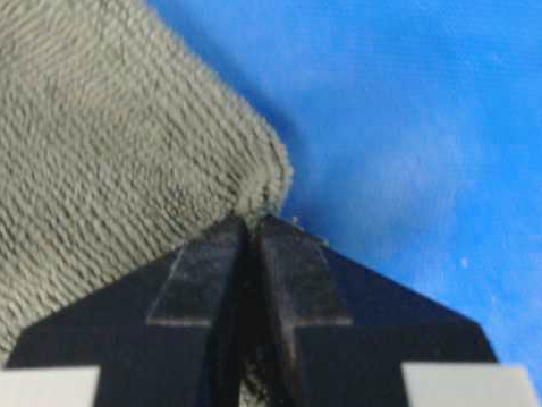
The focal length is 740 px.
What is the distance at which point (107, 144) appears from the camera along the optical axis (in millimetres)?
160

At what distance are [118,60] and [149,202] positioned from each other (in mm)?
32

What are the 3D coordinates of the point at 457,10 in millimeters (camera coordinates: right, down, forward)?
(39, -40, 154)

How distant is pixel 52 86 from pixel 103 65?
0.040 ft

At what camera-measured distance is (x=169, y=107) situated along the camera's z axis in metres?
0.161

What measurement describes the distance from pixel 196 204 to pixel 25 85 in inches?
1.79

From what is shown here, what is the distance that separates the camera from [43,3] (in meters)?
0.160

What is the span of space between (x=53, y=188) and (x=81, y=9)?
4.0 cm

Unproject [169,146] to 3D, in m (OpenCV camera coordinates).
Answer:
(-0.022, -0.012, 0.161)

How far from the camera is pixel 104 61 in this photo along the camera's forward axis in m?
0.161

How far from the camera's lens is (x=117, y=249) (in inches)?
6.28

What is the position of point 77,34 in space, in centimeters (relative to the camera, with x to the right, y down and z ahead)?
(-4.2, -3.7, 16.1)

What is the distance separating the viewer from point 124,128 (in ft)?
0.526

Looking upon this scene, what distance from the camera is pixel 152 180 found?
0.160 m

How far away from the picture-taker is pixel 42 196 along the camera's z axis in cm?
15.9

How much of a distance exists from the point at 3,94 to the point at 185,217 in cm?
4.8

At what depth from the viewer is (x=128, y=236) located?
160 mm
